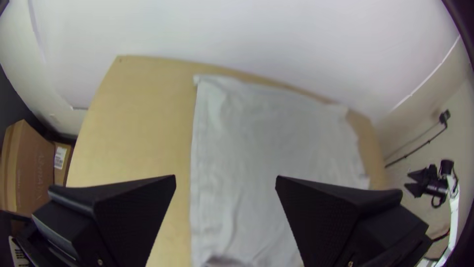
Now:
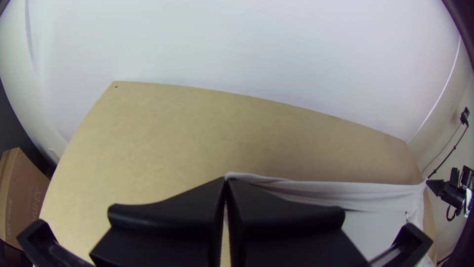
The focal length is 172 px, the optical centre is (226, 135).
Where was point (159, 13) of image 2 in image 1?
[154, 10]
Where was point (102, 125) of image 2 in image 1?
[115, 90]
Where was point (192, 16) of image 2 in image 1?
[178, 13]
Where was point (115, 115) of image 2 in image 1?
[123, 83]
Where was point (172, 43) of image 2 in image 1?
[163, 31]
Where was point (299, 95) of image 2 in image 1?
[258, 67]
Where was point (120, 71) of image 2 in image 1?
[123, 49]
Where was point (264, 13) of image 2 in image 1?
[231, 11]
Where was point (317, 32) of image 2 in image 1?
[274, 24]
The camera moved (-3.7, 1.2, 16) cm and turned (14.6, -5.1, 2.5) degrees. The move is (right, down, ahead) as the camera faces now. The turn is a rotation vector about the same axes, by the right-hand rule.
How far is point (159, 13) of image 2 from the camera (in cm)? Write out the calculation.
Match in image 1: (154, 10)
Lens distortion: too large to triangulate
Estimated depth ≈ 24.1 cm
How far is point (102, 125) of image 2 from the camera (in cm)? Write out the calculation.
Match in image 1: (115, 90)
Lens distortion: too large to triangulate
Estimated depth ≈ 25.1 cm
